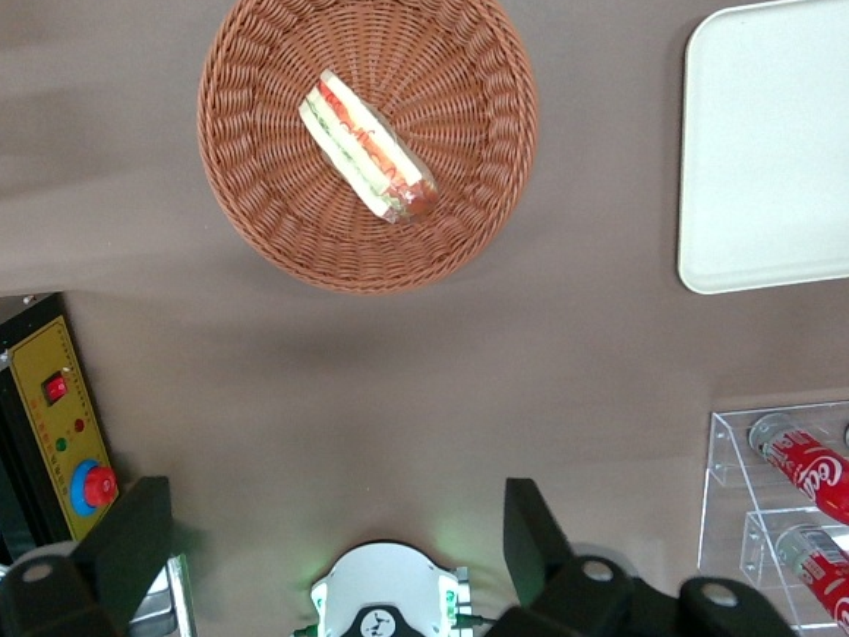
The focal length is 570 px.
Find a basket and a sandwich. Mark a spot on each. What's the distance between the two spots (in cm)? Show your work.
Basket: at (265, 179), depth ≈ 54.5 cm
Sandwich: at (368, 147), depth ≈ 45.2 cm
Gap in the image plane ≈ 10.1 cm
Depth gap = 54.5 − 45.2 = 9.3 cm
Straight-line distance = √(gap in the image plane² + depth gap²) = √(10.1² + 9.3²) = 13.7 cm
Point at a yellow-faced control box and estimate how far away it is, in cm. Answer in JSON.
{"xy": [59, 423], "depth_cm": 56.8}
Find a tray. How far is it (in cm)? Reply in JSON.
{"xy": [767, 150], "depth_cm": 53.8}
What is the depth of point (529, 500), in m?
0.131
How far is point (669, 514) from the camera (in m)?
0.686
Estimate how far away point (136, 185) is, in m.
0.563
